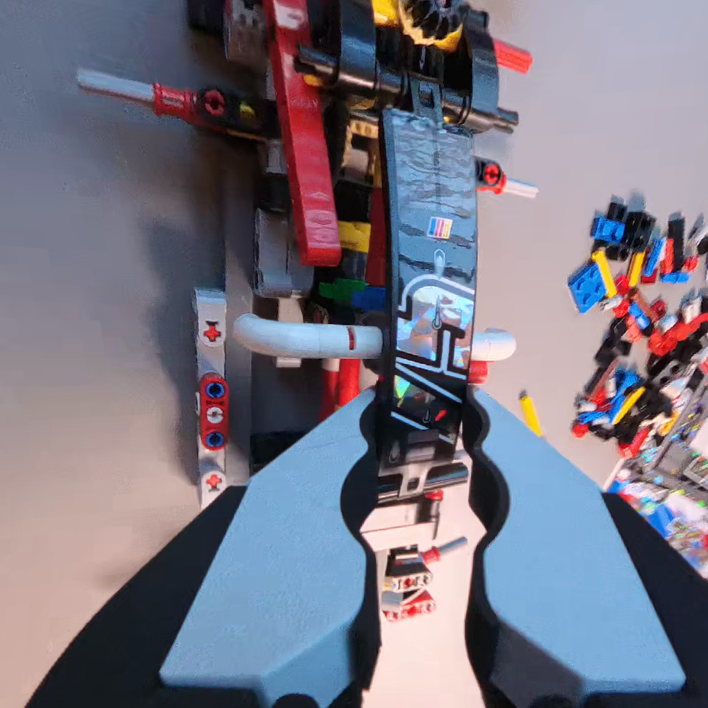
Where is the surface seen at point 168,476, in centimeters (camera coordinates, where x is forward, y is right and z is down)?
(17.7, -6.2, 4.4)

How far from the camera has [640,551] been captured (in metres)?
0.07

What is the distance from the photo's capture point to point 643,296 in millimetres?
233

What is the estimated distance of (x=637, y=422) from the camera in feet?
0.81

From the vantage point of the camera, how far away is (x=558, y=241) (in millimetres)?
210

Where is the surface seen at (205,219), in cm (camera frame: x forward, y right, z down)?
(16.6, -4.2, -3.8)

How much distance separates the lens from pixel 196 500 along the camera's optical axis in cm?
18.2

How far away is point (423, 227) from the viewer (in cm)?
11.8

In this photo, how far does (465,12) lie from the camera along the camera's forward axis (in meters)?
0.13

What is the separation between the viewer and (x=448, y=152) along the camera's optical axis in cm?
12.1

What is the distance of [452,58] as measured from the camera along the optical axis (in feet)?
0.44

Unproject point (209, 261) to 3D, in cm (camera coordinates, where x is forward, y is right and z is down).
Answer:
(16.8, -4.2, -2.6)
